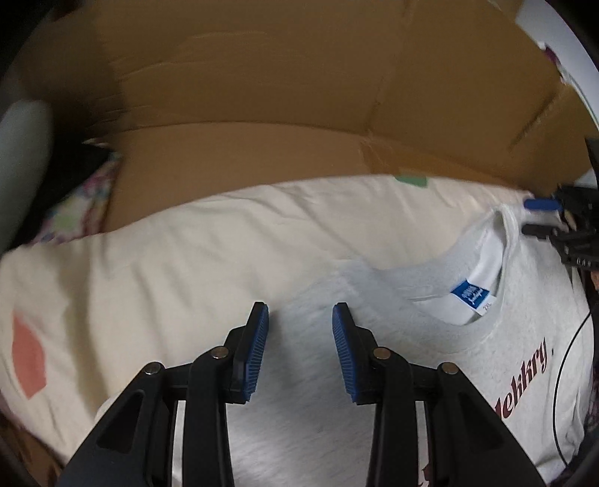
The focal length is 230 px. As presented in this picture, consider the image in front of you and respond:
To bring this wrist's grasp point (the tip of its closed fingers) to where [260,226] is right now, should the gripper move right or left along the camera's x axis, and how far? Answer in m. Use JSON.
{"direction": "left", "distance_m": 0.028}

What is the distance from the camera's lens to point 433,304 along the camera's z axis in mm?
148

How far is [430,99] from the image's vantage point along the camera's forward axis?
17.5 cm

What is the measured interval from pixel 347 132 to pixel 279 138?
7.9cm

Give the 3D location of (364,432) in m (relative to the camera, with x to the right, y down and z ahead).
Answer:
(0.042, 0.118, 0.112)

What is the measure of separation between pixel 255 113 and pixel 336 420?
0.945ft

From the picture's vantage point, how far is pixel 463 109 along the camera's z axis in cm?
17.1

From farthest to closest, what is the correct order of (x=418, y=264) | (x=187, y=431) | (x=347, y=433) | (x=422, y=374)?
(x=418, y=264), (x=347, y=433), (x=422, y=374), (x=187, y=431)

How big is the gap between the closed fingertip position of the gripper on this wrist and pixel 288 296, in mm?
18

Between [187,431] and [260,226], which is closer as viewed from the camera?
[187,431]

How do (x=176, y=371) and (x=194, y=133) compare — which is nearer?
(x=176, y=371)

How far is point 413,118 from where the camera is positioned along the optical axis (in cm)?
20.4

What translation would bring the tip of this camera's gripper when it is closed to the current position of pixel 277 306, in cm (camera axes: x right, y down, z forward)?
(-1.4, 0.0, 1.2)

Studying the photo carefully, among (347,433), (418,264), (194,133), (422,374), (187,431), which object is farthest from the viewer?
(194,133)

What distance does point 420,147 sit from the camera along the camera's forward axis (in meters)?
0.234

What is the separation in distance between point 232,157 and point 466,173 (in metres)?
0.282

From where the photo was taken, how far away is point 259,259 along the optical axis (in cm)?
15.3

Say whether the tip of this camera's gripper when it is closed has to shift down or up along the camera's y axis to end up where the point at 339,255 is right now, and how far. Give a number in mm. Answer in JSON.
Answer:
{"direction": "up", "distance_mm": 32}

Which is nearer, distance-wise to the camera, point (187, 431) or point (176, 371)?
point (187, 431)

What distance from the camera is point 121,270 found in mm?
139

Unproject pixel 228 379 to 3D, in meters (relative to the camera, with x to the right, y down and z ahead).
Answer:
(-0.024, 0.044, 0.067)

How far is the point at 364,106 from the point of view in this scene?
20.3 centimetres

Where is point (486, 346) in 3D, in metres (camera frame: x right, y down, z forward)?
(0.153, 0.078, 0.130)

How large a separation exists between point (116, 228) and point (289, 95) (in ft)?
0.707

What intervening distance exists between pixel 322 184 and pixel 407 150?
5.25 inches

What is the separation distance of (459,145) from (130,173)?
39.2 cm

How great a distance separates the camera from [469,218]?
0.605ft
